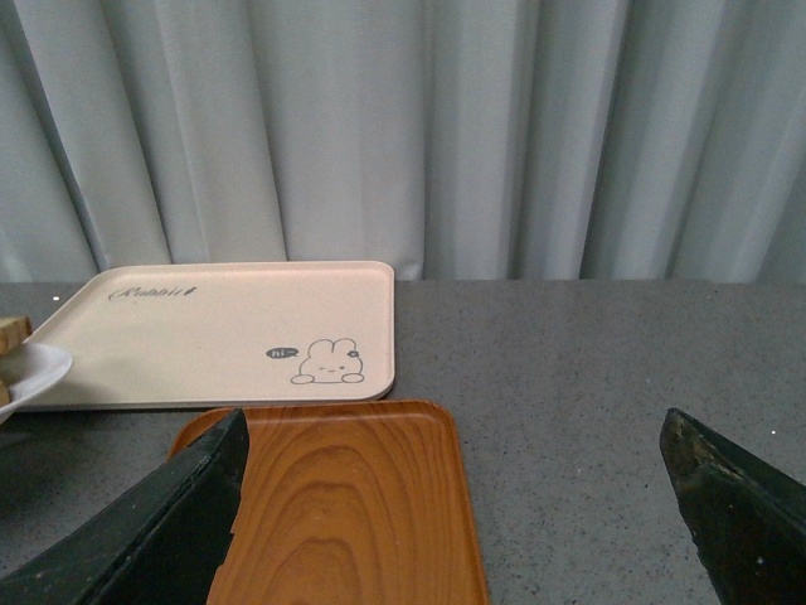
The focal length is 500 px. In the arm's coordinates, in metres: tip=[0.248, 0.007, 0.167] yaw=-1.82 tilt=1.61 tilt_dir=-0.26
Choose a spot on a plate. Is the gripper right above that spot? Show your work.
Plate: at (32, 368)
Spot straight below the gripper: below the image
Offset right in the image: about -0.296 m
Offset up in the image: about 0.238 m
Image right, in the arm's axes = (cos(yaw), sin(yaw)) = (cos(-1.82), sin(-1.82)) = (-0.247, -0.969)
Image up, in the arm's axes = (-sin(yaw), cos(yaw)) = (0.969, -0.247)
Move = offset right * image right + offset up * image up = -0.296 * (-0.247, -0.969) + 0.238 * (0.969, -0.247) = (0.304, 0.228) m
New position = tip + move = (0.248, 0.007) + (0.304, 0.228) = (0.552, 0.235) m
Length of the move = sqrt(0.304^2 + 0.228^2) = 0.380 m
Lined up (within 0.02 m)? 0.380 >= 0.02, so no
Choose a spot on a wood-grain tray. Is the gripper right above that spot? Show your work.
Wood-grain tray: at (357, 516)
Spot straight below the gripper: below the image
Offset right in the image: about -0.046 m
Offset up in the image: about 0.161 m
Image right, in the arm's axes = (cos(yaw), sin(yaw)) = (cos(-1.82), sin(-1.82)) = (-0.247, -0.969)
Image up, in the arm's axes = (-sin(yaw), cos(yaw)) = (0.969, -0.247)
Move = offset right * image right + offset up * image up = -0.046 * (-0.247, -0.969) + 0.161 * (0.969, -0.247) = (0.167, 0.005) m
New position = tip + move = (0.248, 0.007) + (0.167, 0.005) = (0.415, 0.012) m
Length of the move = sqrt(0.167^2 + 0.005^2) = 0.167 m
Lined up (within 0.02 m)? 0.167 >= 0.02, so no
